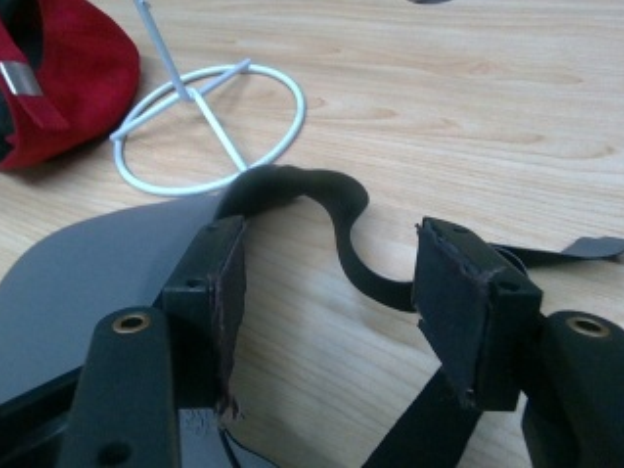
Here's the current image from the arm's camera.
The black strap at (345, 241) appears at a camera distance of 20.0 cm.
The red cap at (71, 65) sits 28.6 cm from the camera.
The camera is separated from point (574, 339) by 6.7 cm.
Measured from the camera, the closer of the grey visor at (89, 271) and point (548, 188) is the grey visor at (89, 271).
